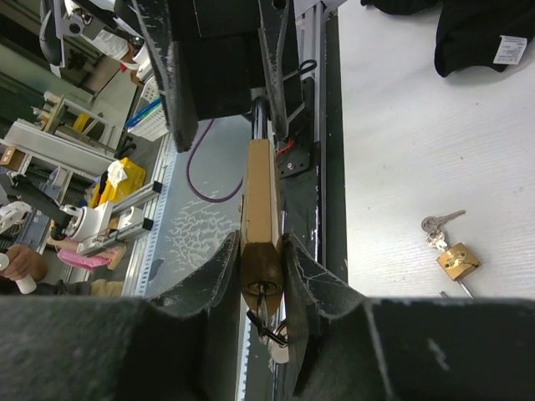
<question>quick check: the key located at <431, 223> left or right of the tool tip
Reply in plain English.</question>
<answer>Hmm, right.</answer>
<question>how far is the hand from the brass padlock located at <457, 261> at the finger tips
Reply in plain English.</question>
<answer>About 25.2 cm from the brass padlock located at <457, 261>.</answer>
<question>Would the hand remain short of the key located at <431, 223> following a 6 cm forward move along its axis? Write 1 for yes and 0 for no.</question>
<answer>1</answer>
